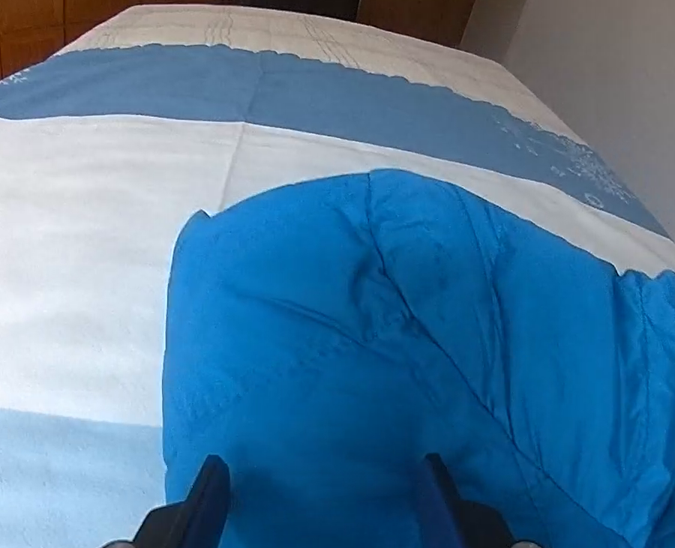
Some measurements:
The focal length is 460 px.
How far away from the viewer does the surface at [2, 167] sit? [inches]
12.3
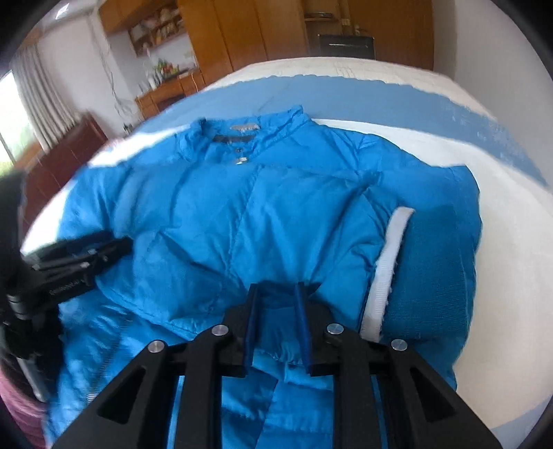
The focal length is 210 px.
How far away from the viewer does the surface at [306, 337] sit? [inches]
2.9
